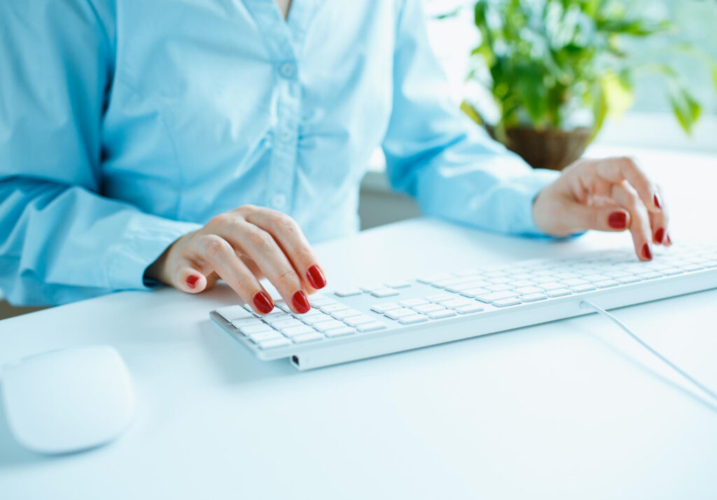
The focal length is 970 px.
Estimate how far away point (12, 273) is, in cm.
100.8
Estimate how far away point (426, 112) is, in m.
1.266
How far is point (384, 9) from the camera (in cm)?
116.1
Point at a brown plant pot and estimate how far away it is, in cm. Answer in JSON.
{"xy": [547, 145], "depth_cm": 150.3}
